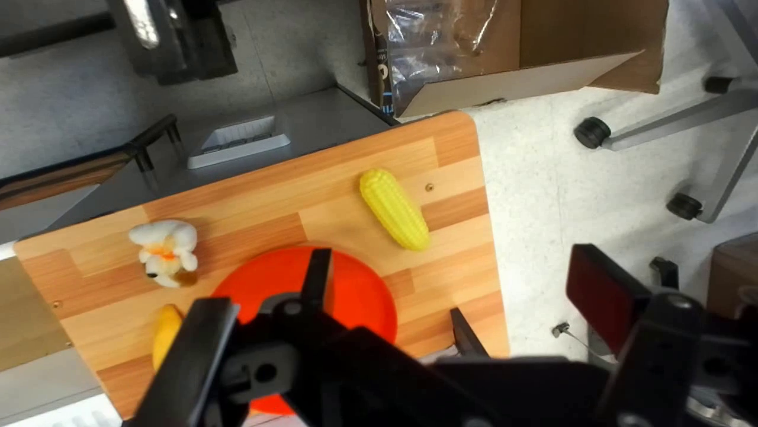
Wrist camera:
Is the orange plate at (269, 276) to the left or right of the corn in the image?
left

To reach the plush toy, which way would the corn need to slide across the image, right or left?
left

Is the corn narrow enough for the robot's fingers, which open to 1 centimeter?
nope

